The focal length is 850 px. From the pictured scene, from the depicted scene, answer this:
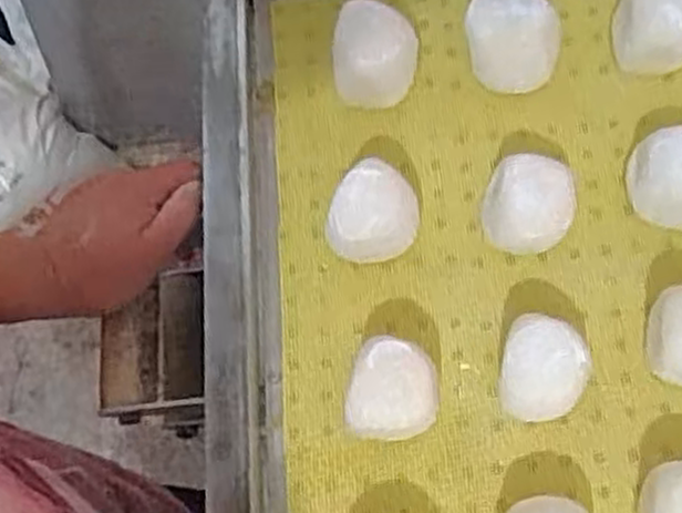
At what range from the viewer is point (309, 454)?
0.515 metres

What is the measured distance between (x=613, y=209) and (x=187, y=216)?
264 millimetres

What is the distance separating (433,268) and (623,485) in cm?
17.2

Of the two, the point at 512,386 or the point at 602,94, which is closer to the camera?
the point at 512,386

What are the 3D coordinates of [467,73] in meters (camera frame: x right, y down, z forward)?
(0.085, -0.123, 0.562)

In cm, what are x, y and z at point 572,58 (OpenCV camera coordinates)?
(15.9, -13.6, 56.4)

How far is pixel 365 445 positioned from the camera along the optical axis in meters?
0.515

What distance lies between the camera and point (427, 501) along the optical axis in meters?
0.502

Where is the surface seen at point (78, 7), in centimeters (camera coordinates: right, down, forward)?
(-38.3, -36.9, 130.4)

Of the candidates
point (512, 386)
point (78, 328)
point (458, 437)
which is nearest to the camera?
point (512, 386)

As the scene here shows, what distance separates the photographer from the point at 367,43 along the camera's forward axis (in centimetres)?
51.2

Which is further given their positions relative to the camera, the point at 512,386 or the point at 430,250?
the point at 430,250

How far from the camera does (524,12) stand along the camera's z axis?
516 mm

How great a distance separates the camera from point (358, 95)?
544 mm

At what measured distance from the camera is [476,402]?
0.511 metres

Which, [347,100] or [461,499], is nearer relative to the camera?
[461,499]

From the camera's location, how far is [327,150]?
564 millimetres

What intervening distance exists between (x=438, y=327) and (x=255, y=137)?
0.181m

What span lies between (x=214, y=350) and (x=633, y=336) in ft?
0.818

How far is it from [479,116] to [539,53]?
0.058 meters

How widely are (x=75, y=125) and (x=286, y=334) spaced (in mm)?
991

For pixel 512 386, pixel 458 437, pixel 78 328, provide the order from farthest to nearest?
1. pixel 78 328
2. pixel 458 437
3. pixel 512 386

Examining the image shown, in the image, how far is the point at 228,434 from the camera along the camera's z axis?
0.477 meters
